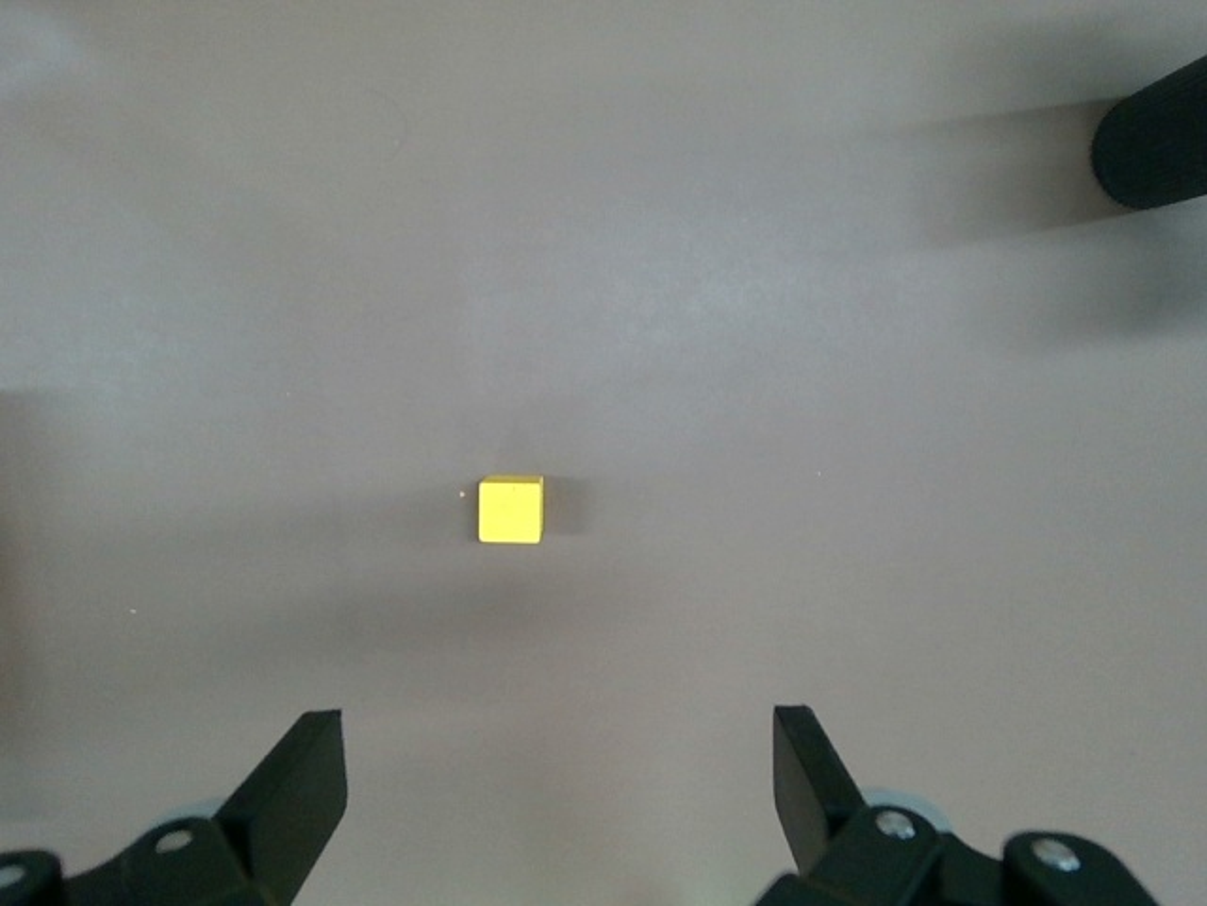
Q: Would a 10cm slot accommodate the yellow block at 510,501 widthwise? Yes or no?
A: yes
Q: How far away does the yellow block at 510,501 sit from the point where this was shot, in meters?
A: 0.590
